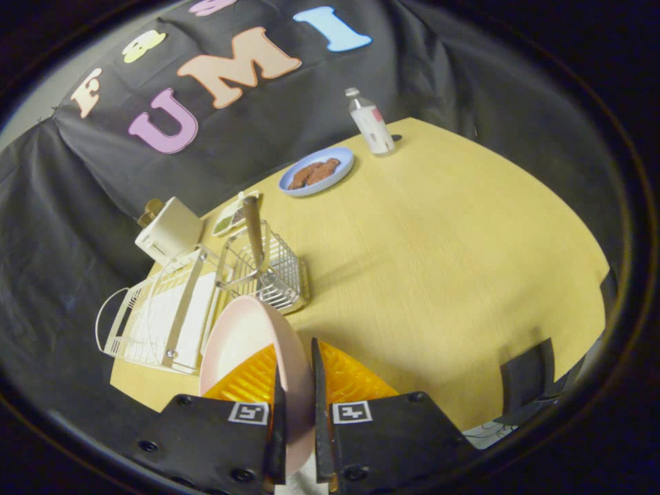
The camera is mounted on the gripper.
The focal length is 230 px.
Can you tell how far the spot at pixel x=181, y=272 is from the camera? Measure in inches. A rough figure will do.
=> 21 inches
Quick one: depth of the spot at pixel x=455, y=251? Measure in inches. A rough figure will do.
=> 9 inches
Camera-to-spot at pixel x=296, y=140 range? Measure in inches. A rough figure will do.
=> 29 inches
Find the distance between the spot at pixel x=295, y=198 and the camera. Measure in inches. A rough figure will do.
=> 20 inches
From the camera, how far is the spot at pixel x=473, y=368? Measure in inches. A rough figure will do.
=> 5 inches
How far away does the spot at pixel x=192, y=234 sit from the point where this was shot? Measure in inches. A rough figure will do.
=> 24 inches
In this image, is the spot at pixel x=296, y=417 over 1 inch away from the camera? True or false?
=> true
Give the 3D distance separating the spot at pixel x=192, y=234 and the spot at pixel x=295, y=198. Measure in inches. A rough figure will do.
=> 14 inches
